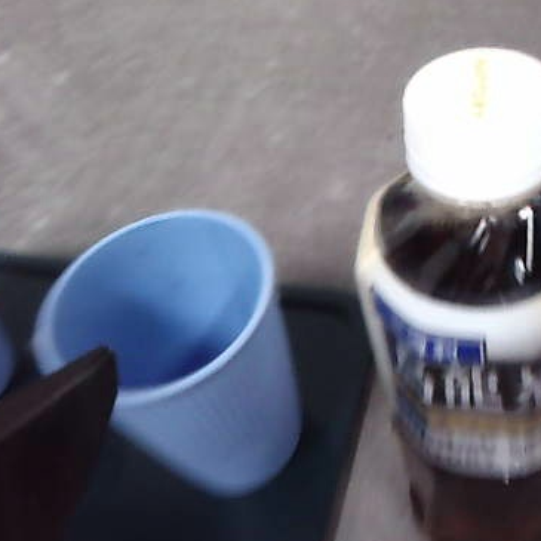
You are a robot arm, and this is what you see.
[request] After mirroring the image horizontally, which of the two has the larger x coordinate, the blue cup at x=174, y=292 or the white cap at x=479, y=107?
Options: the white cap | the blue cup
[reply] the blue cup
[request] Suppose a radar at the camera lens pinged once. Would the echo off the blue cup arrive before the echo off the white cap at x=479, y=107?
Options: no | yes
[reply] no
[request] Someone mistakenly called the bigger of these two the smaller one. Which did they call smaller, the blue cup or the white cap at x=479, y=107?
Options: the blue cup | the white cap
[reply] the blue cup
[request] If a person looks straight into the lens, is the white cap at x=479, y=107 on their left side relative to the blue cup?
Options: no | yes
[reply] yes
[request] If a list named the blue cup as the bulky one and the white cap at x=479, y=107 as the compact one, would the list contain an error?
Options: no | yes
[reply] no
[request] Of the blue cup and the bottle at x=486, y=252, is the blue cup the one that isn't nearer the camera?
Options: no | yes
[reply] yes
